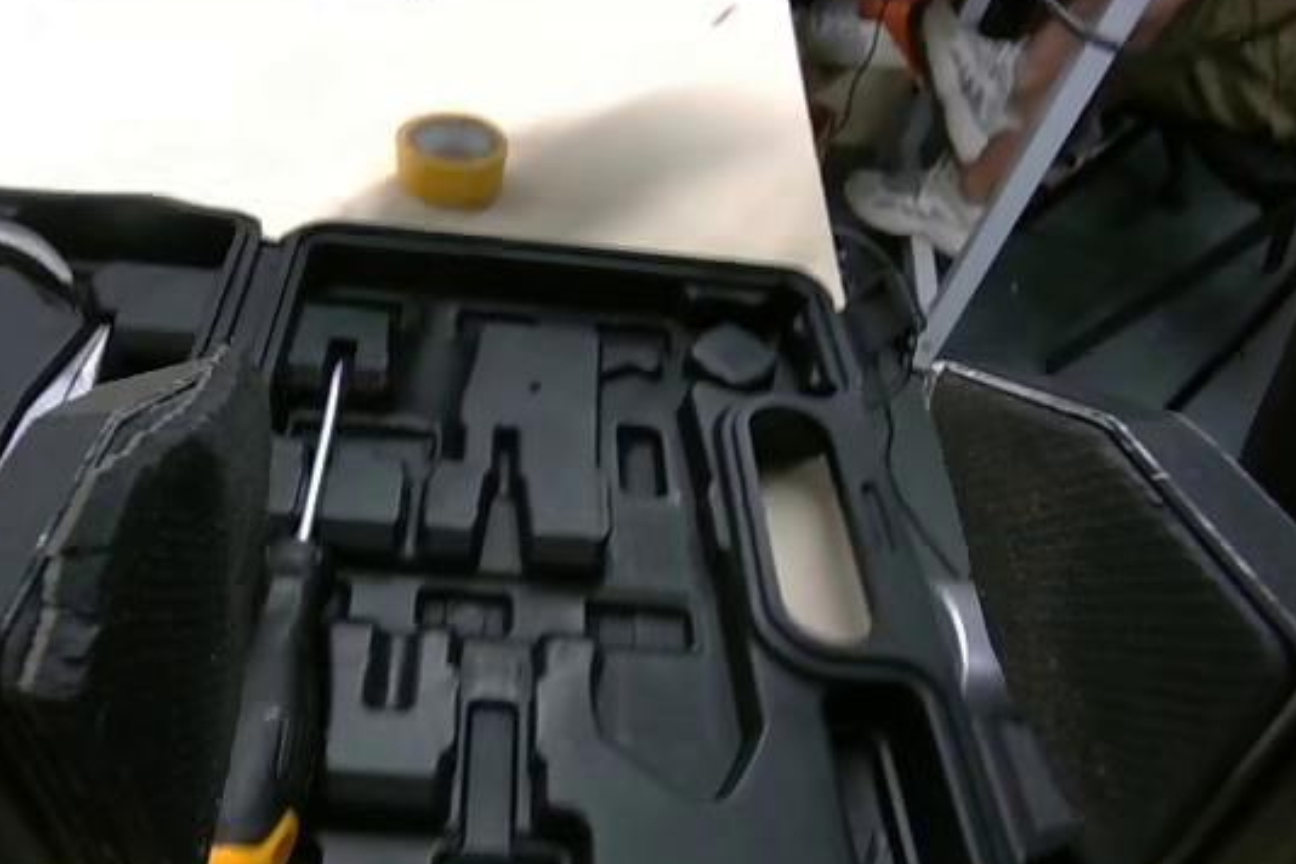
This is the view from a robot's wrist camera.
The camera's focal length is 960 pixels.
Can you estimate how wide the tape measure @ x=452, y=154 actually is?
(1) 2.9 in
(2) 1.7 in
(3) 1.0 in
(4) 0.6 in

2

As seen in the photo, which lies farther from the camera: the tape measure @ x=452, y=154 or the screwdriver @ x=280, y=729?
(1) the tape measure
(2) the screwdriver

1

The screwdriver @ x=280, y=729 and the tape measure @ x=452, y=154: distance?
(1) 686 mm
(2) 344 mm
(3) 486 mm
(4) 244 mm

4

